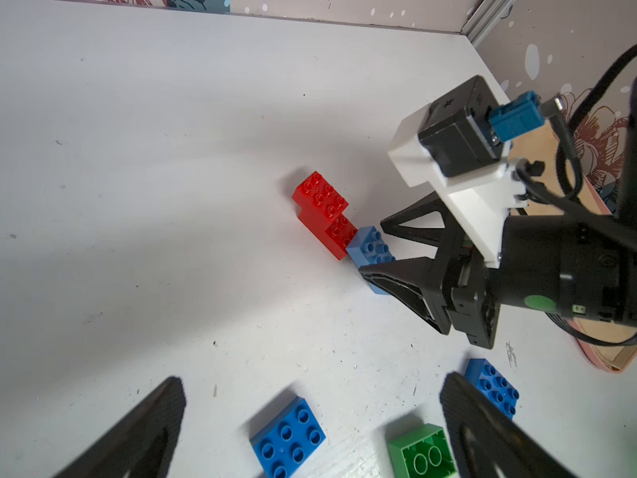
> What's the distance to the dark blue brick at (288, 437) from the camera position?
approx. 20.1 centimetres
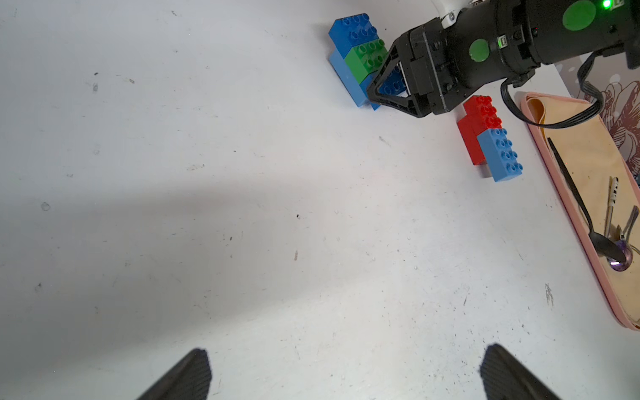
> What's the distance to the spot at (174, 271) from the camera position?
approx. 21.1 centimetres
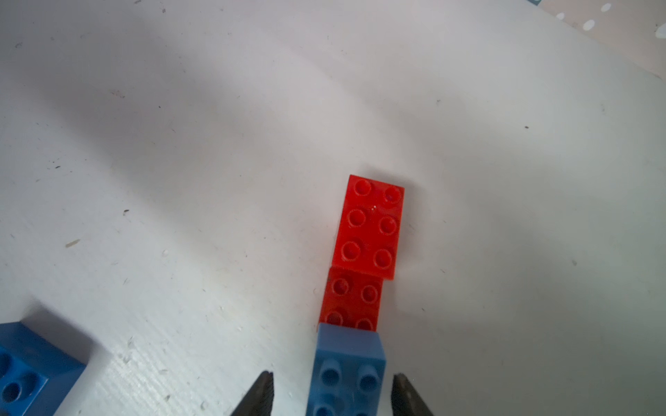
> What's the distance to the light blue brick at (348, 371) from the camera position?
approx. 10.0 centimetres
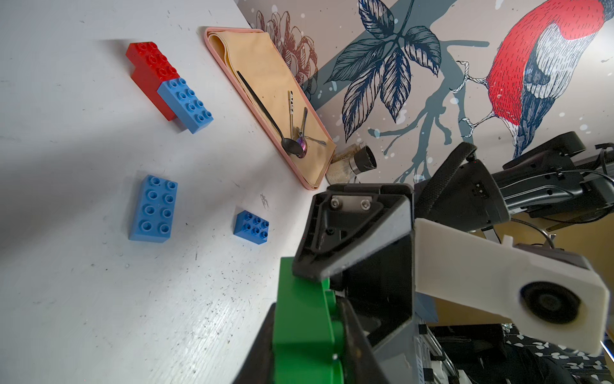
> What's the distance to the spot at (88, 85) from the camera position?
approx. 23.8 centimetres
